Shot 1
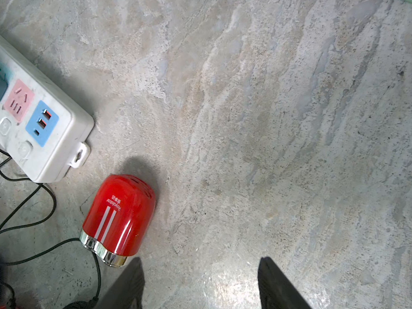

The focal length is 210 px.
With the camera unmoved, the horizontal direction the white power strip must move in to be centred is right.
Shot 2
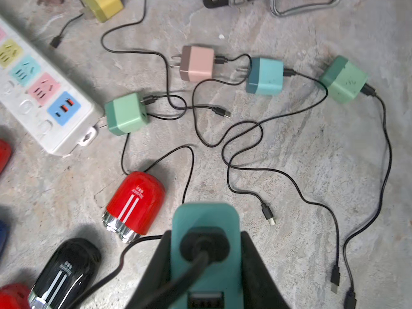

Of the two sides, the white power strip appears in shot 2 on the left.
